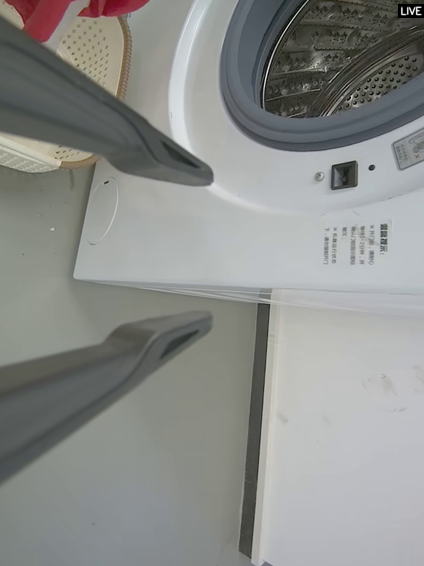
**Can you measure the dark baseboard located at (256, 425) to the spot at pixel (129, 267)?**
~717mm

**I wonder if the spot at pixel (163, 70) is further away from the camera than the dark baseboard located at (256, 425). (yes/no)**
no

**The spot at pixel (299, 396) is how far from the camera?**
~886mm

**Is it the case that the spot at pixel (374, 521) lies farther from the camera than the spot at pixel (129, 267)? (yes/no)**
yes

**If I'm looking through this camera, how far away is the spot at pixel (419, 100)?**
~223mm

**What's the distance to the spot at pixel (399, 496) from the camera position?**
~708mm

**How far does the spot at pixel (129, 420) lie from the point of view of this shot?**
~684mm

